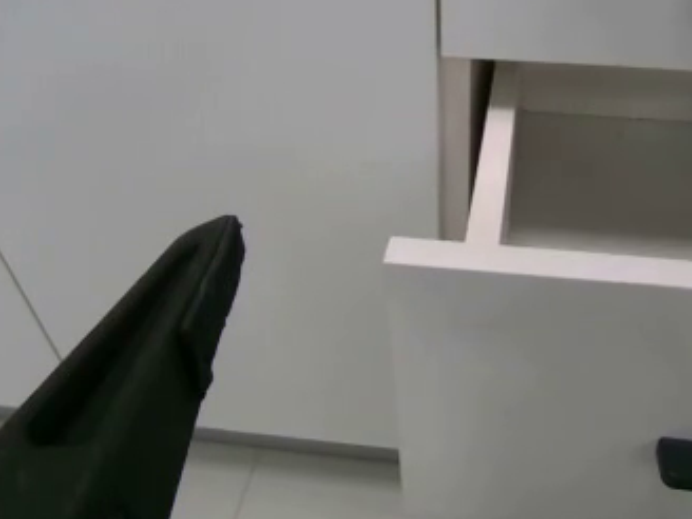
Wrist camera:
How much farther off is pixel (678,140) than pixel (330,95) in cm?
16.5 centimeters
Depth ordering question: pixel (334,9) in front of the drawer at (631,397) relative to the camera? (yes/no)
no
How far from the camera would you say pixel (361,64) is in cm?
42.4 centimeters
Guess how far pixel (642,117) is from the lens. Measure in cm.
63.2 centimeters
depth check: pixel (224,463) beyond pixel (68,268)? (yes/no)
yes
